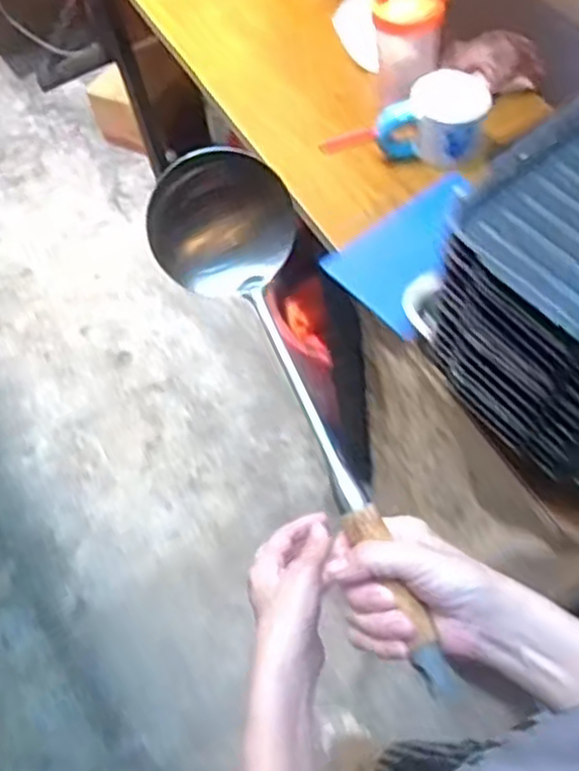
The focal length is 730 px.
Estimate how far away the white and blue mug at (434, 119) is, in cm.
92.2
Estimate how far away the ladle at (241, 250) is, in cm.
46.5
